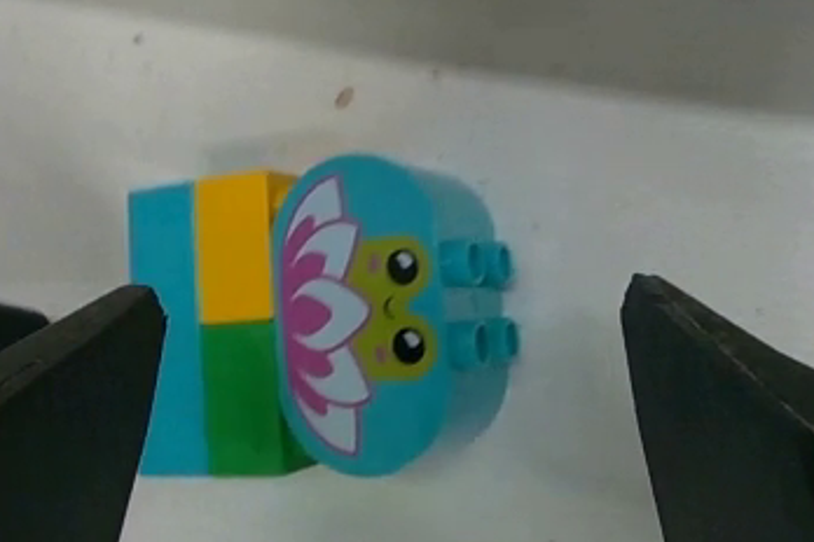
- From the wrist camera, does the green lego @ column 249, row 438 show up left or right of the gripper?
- left
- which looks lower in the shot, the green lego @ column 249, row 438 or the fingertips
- the green lego @ column 249, row 438
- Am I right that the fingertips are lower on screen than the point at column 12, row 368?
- no
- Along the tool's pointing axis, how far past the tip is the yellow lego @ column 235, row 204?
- roughly 4.2 cm
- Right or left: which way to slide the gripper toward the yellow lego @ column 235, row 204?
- left
